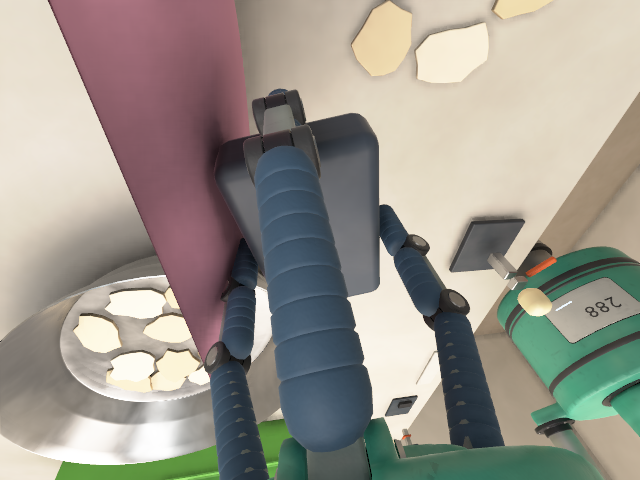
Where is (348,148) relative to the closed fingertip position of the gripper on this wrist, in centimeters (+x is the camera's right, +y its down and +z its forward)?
(2.1, -1.9, -4.7)

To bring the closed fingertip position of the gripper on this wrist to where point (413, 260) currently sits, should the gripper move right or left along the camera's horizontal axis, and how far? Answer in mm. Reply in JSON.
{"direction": "right", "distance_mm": 58}

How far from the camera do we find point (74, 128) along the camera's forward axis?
34.9 cm

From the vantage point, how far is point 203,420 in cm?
77.0

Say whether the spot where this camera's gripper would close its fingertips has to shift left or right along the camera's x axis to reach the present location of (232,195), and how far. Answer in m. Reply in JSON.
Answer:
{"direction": "left", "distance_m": 0.033}

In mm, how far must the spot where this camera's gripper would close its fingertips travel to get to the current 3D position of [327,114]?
255

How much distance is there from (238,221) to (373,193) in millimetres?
72

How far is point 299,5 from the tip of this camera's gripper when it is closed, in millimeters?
265

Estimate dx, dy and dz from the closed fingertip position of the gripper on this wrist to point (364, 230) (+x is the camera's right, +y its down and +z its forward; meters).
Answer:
(0.034, 0.017, -0.009)

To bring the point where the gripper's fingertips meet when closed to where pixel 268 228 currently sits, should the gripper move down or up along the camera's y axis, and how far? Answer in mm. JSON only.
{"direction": "down", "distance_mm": 20}

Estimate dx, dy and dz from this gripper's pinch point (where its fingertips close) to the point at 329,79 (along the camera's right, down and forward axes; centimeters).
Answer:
(2.0, -17.8, 18.2)

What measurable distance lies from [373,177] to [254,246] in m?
0.075

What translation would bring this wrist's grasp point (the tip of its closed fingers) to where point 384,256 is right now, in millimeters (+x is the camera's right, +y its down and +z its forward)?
(138, 56, 400)

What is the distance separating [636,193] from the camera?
156.6 centimetres

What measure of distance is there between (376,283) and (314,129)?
4.70 inches

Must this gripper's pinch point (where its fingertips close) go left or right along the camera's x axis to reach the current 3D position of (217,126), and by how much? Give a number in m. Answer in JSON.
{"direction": "left", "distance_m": 0.042}

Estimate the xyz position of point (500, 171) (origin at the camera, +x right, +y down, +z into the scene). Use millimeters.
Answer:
(306, -116, 484)

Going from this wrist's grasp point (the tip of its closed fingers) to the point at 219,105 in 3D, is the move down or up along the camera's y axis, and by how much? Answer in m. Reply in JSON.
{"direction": "up", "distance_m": 0.044}

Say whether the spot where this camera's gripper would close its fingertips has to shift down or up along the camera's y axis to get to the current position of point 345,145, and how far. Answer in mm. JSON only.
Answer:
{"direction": "up", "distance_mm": 20}

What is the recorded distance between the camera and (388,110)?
391mm
